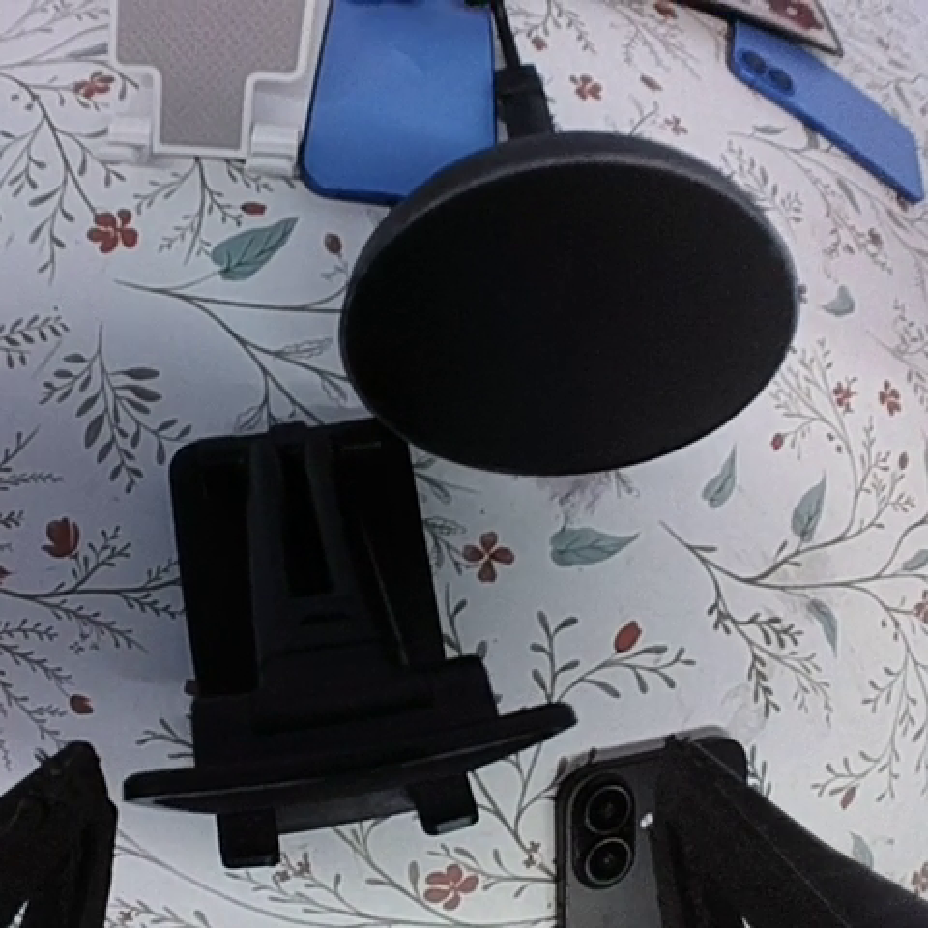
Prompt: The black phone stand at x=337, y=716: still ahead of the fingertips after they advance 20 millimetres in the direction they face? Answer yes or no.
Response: no

